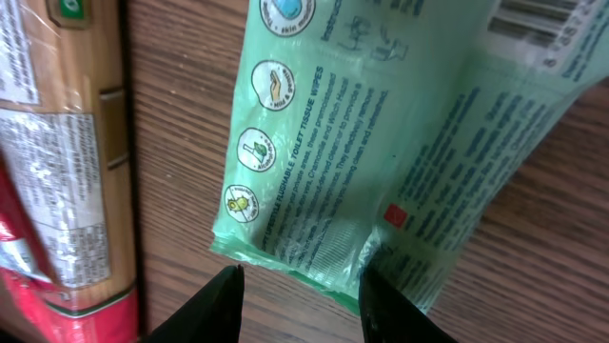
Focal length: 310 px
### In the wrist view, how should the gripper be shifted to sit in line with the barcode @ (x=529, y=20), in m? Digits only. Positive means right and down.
+0.052, -0.073

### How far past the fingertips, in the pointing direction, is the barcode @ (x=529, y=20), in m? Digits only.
0.006

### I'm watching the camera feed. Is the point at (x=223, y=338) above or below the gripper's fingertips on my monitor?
below

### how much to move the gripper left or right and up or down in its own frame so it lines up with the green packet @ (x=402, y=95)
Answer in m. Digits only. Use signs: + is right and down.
+0.026, -0.056

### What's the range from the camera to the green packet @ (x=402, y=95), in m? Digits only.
0.080

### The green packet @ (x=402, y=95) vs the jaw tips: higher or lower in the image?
higher

